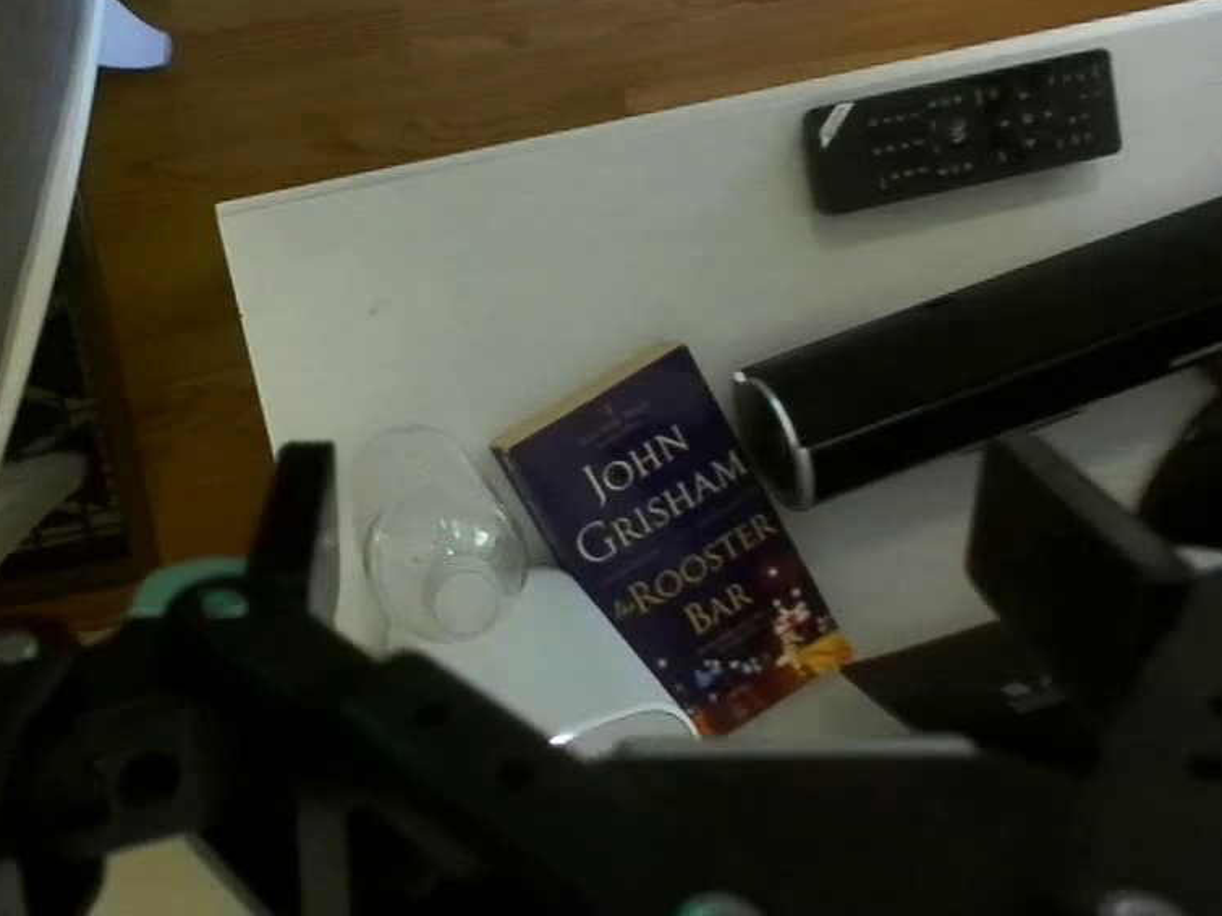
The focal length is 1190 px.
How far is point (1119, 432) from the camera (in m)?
0.652
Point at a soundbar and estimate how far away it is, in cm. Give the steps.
Pixel: (1094, 316)
Opposite edges: (1092, 242), (1144, 380)
Size in the image = √((1144 - 1092)² + (380 - 242)²) = 147 px
Real size ≈ 7.3 cm
Depth = focal length × real size / size in the image = 1190 × 7.3 / 147 = 59.1 cm
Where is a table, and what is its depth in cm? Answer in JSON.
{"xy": [512, 269], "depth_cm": 60.4}
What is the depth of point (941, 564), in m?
0.646
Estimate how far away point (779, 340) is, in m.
0.624
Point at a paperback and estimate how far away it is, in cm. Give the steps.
Pixel: (674, 542)
Opposite edges: (589, 399), (766, 704)
Size in the image = √((766 - 589)² + (704 - 399)²) = 353 px
Real size ≈ 18.4 cm
Depth = focal length × real size / size in the image = 1190 × 18.4 / 353 = 62.0 cm
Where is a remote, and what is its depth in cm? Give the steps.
Pixel: (963, 135)
Opposite edges: (806, 167), (1114, 100)
Size in the image = √((1114 - 806)² + (167 - 100)²) = 315 px
Real size ≈ 16.3 cm
Depth = focal length × real size / size in the image = 1190 × 16.3 / 315 = 61.6 cm
